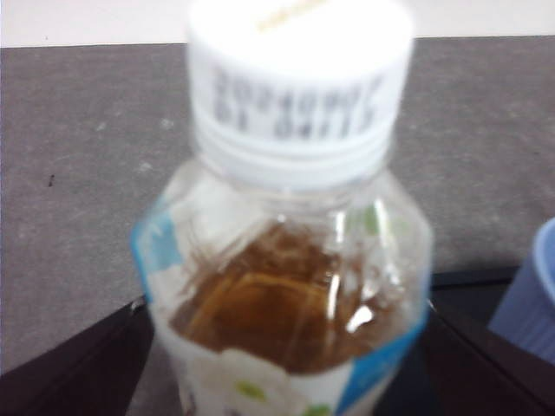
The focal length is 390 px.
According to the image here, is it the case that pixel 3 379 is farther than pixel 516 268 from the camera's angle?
No

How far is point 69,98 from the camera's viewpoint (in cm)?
43.7

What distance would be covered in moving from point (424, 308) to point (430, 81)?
1.504ft

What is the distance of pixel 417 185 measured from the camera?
0.357 metres

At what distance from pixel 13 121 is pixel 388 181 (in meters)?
0.378

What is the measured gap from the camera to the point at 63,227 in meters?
0.303

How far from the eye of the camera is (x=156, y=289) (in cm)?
23.9

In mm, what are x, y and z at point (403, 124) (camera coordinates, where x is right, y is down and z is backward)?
(130, -92, -428)

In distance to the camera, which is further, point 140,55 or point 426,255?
point 140,55

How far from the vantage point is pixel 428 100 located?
46.6cm

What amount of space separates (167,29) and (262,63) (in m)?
0.259

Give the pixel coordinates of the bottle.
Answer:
[287,260]

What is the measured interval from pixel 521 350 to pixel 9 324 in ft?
0.908

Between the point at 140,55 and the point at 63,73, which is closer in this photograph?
the point at 63,73

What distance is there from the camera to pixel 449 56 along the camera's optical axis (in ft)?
1.821

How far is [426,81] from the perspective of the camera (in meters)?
0.500

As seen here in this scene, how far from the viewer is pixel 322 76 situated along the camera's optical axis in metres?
0.338

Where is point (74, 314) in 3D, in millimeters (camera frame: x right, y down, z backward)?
(-133, 67, -252)
